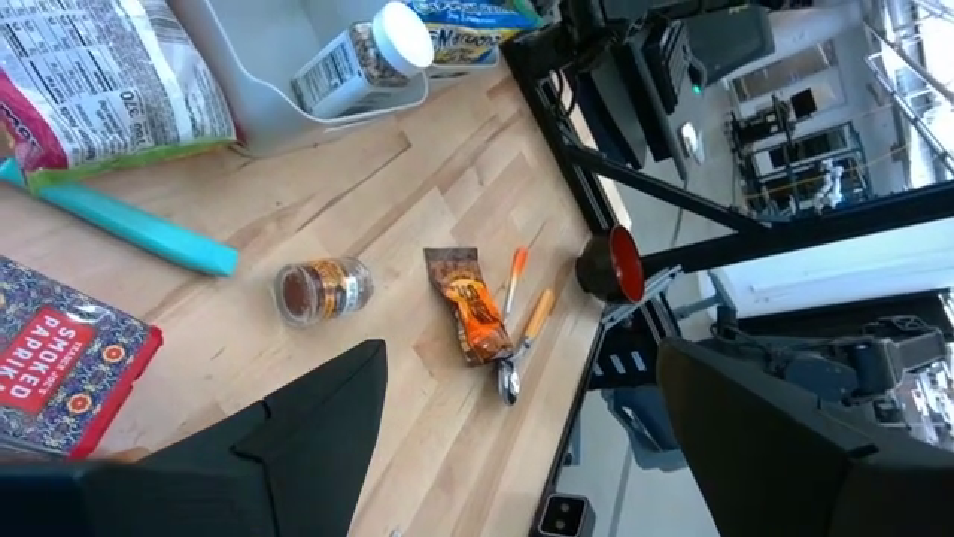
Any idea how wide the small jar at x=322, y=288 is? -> 37 millimeters
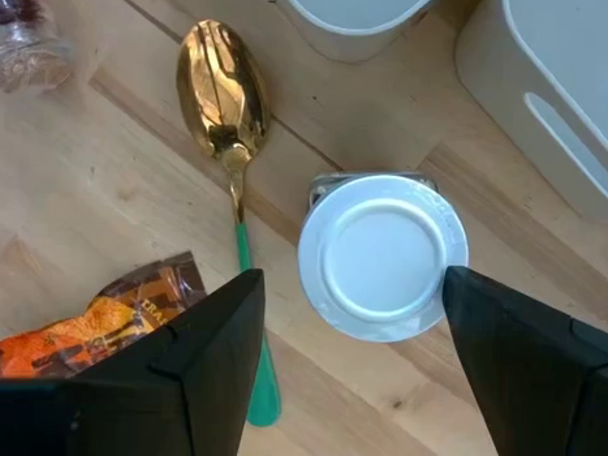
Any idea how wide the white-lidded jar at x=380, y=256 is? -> 45 millimeters
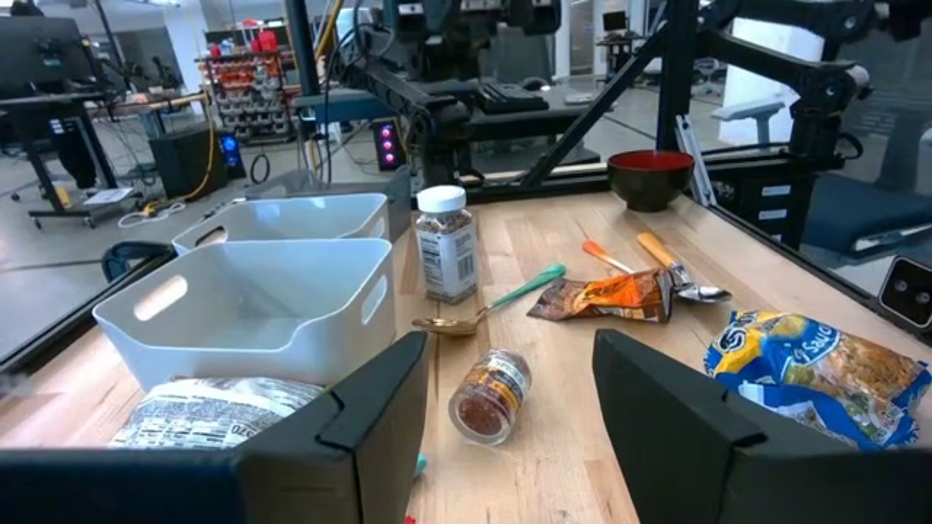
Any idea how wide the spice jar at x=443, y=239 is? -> 54 millimeters
